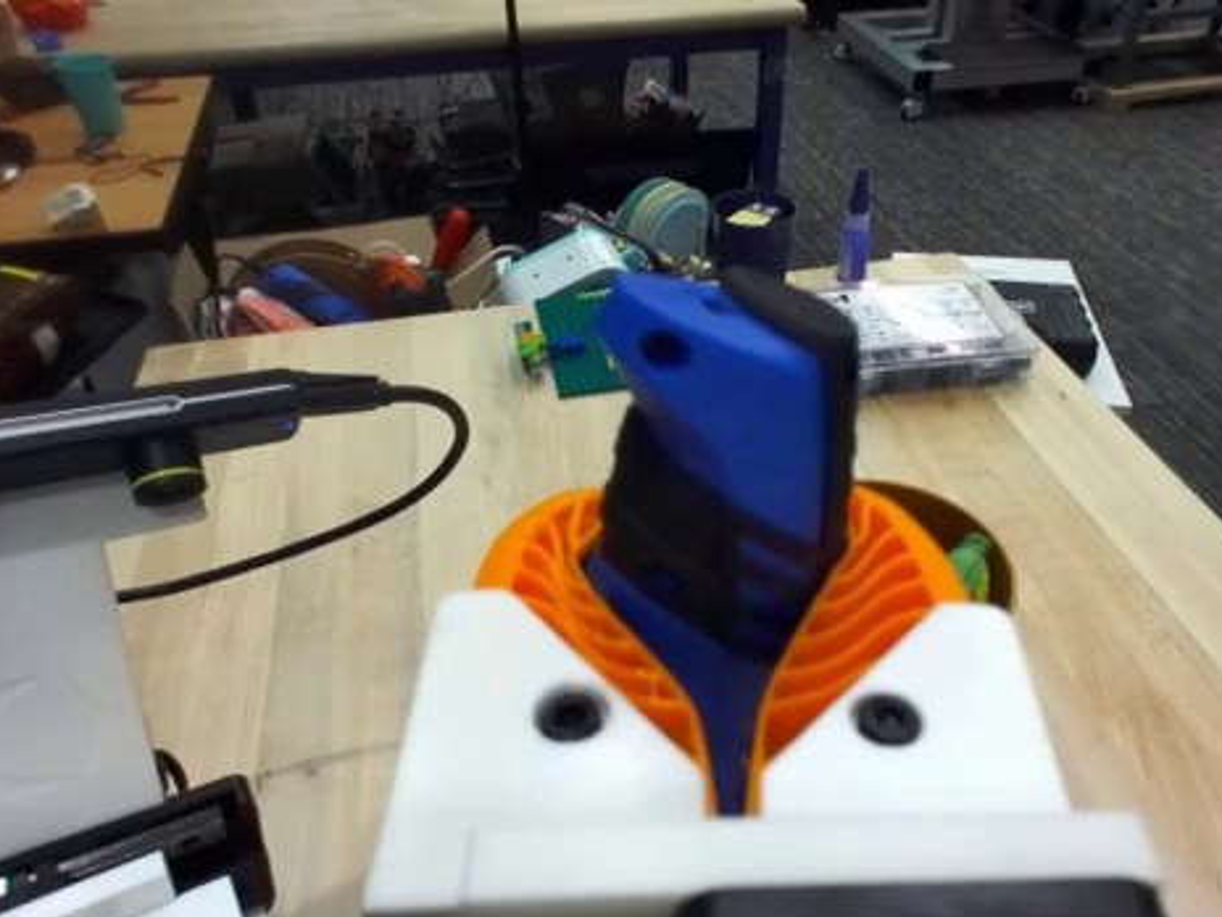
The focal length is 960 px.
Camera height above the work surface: 459 mm.
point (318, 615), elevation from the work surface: 0 mm.
